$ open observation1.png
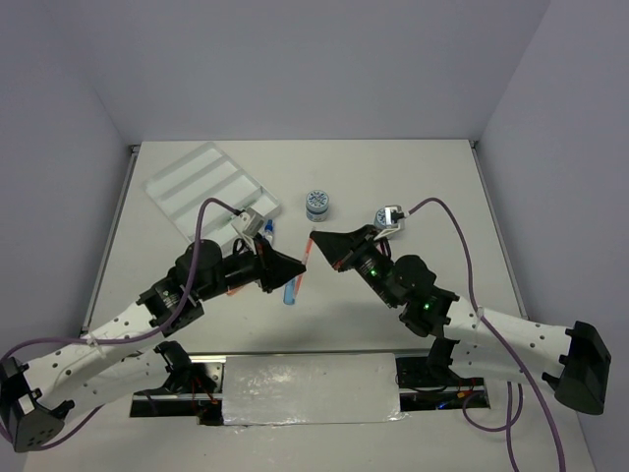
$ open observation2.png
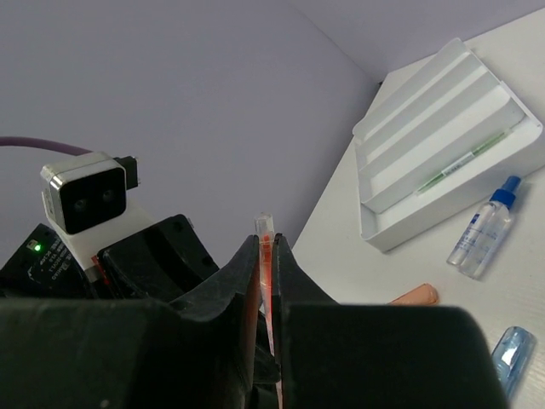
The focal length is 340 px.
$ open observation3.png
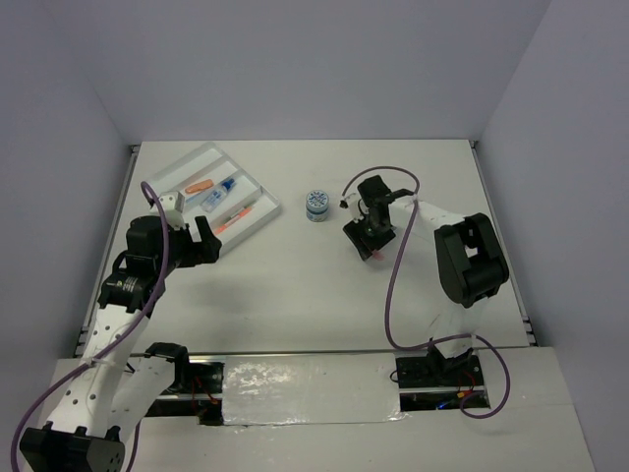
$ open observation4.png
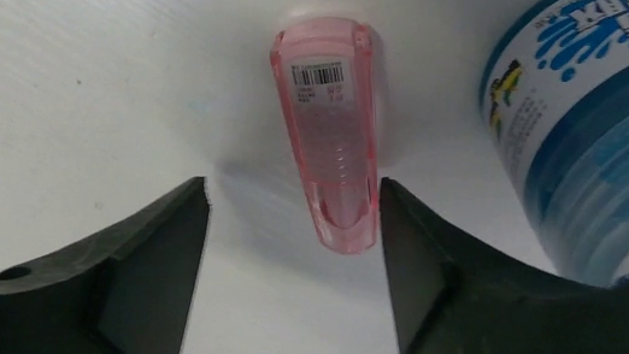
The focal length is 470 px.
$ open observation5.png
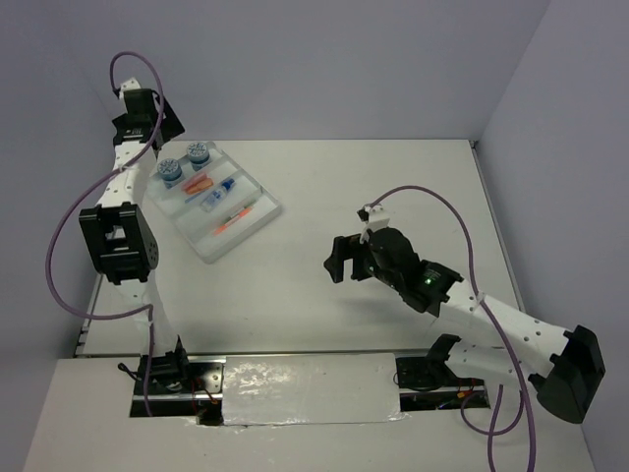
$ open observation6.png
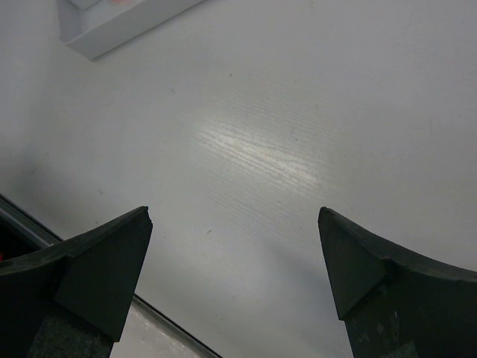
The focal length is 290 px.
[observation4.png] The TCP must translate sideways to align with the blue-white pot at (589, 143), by 5.8 cm right.
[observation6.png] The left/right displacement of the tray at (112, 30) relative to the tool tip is 16.5 cm left.
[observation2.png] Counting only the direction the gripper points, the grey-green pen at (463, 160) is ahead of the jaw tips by 27.3 cm.
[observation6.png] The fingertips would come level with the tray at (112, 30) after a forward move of 29.6 cm.
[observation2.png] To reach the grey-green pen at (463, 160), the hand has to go right.
